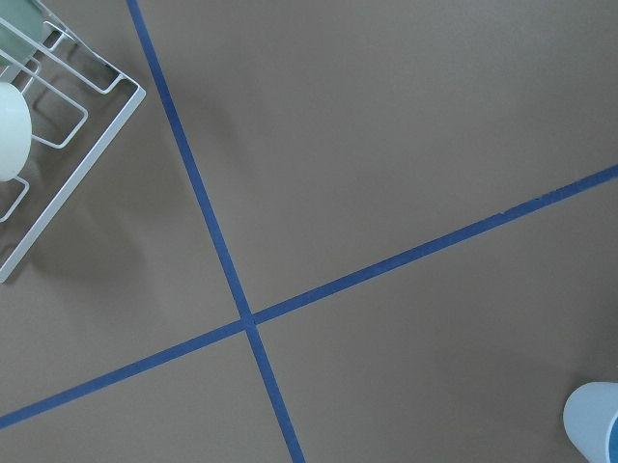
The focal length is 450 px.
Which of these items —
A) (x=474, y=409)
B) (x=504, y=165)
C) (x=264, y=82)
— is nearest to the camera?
(x=474, y=409)

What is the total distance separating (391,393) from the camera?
36.8cm

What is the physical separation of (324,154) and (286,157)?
35mm

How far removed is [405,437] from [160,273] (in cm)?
25.0

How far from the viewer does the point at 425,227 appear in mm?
384

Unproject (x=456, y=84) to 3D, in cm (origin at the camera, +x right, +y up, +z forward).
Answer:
(13.0, 13.3, 39.8)

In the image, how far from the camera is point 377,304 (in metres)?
0.379

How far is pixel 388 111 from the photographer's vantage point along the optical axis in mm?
402

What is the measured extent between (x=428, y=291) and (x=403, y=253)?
0.038 metres

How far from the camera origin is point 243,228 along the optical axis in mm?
401

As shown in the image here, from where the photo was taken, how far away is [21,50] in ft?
1.156

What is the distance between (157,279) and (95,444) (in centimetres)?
15.2

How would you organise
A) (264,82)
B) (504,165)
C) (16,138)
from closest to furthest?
(16,138)
(504,165)
(264,82)

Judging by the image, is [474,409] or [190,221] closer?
[474,409]

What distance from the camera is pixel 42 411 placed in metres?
0.398

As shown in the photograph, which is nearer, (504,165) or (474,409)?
(474,409)

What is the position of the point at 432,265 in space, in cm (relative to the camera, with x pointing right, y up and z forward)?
(10.3, -2.7, 37.9)

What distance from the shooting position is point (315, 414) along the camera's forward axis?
372 millimetres

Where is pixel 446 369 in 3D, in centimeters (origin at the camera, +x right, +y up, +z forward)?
(11.2, -11.1, 36.6)

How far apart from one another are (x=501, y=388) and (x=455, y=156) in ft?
0.640

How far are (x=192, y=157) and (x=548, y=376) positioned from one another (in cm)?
35.6

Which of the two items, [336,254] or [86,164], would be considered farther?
[86,164]

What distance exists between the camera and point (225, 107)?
0.419 metres
